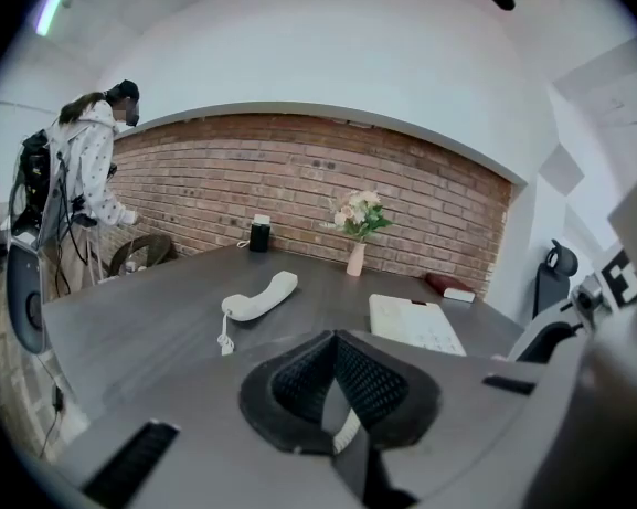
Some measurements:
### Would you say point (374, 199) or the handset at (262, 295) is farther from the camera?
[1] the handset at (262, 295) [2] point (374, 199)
2

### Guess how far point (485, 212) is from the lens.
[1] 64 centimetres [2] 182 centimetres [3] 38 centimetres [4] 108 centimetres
1

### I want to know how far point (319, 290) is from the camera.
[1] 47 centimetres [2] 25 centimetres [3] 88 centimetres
1

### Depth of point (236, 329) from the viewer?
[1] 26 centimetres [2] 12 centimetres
1

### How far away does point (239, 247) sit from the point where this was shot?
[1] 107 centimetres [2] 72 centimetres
2

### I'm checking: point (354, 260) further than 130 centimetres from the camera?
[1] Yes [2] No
2

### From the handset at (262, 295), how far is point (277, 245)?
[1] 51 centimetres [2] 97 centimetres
1

